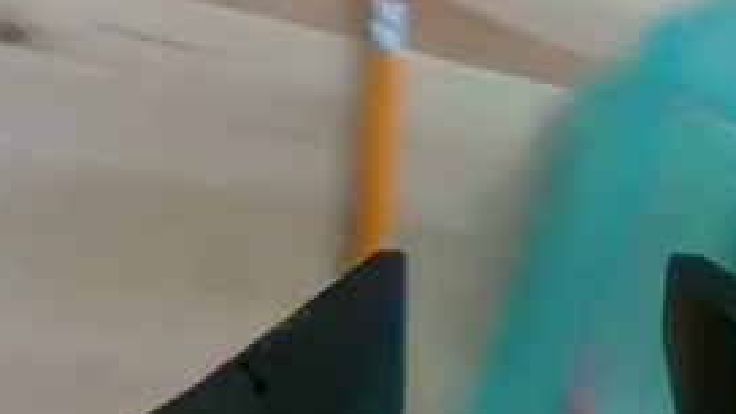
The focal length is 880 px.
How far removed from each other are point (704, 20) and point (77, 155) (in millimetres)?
169

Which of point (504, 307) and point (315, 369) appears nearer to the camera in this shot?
point (315, 369)

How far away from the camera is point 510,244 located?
229 mm

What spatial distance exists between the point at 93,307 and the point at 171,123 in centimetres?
4.6

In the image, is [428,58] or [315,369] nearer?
[315,369]

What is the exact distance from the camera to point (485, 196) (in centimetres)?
22.8

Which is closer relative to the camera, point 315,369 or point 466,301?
point 315,369

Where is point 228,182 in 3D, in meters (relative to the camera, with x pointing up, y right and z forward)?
(0.006, -0.033, 0.218)

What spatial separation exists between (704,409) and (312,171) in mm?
143

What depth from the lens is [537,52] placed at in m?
0.229

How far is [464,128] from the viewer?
0.227 meters

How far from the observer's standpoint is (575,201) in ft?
0.761

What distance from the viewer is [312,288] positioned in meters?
0.221

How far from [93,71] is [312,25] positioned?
5.3cm

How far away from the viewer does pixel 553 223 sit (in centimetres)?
23.1

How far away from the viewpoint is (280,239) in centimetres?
22.0

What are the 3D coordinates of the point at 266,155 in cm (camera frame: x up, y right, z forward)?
(1.3, -2.4, 21.9)
